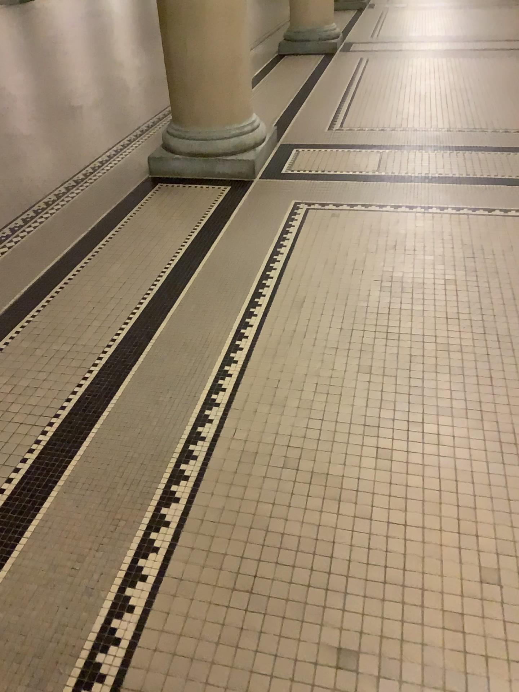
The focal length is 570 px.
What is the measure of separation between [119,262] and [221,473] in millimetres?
1518

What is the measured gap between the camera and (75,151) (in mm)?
4574

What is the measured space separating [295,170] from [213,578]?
293cm

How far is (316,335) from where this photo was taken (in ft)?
7.39

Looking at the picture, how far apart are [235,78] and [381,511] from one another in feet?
9.57

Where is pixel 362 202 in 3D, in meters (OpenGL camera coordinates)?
(0.60, 0.78, -3.30)

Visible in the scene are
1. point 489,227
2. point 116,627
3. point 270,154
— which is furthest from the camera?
point 270,154

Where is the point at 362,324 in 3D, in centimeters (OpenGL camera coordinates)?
(42, 6, -230)

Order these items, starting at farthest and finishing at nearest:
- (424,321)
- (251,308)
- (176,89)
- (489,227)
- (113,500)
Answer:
(176,89)
(489,227)
(251,308)
(424,321)
(113,500)

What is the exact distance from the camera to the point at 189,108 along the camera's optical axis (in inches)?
142

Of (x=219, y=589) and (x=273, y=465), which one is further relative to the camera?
(x=273, y=465)

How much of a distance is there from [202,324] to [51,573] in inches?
45.3

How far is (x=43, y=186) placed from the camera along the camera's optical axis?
12.8 feet

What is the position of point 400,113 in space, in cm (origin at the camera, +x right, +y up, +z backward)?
(117, 186, -475)

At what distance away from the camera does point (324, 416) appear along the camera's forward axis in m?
1.87

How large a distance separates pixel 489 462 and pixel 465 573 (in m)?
0.38

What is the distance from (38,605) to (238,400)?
2.81 ft

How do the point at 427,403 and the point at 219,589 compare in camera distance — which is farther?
the point at 427,403

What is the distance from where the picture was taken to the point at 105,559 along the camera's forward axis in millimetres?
1472

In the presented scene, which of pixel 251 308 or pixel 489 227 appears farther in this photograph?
pixel 489 227

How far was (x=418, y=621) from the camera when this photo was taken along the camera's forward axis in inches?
51.3

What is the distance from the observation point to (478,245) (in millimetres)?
2787

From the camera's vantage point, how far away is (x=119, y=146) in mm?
4625
